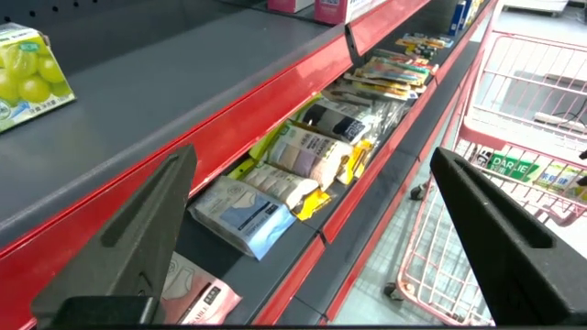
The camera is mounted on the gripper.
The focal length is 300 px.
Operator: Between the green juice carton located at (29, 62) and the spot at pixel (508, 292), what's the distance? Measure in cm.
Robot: ~26.7 centimetres
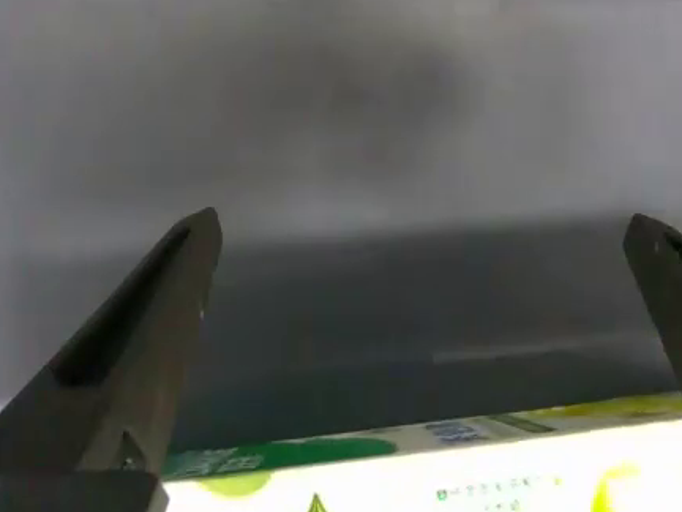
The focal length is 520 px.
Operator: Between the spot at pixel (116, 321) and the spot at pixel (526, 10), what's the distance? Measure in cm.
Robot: ~23.3 centimetres
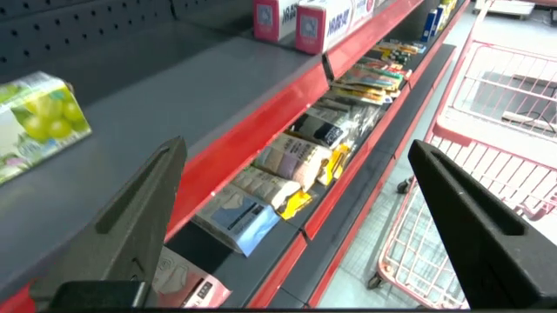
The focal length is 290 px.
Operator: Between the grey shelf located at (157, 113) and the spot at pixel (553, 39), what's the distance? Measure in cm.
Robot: ~377.5 centimetres
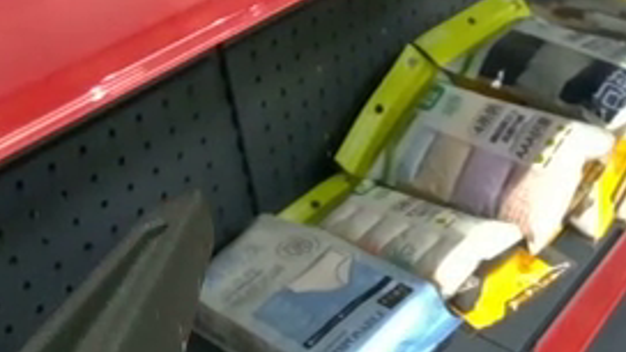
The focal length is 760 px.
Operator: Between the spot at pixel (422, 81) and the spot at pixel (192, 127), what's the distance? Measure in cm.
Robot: ~22.6 centimetres
